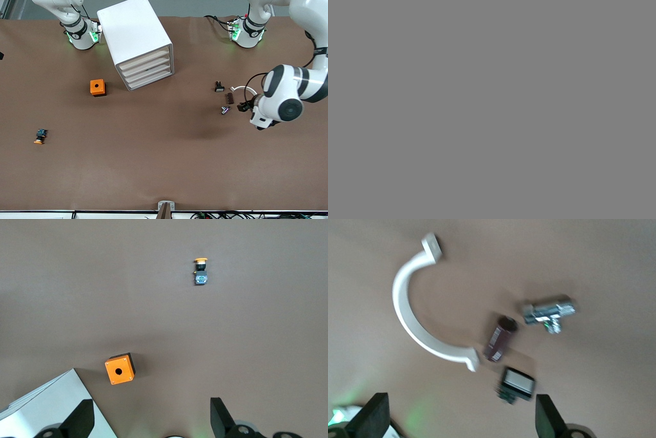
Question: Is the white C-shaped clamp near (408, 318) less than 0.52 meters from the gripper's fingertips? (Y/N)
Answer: Y

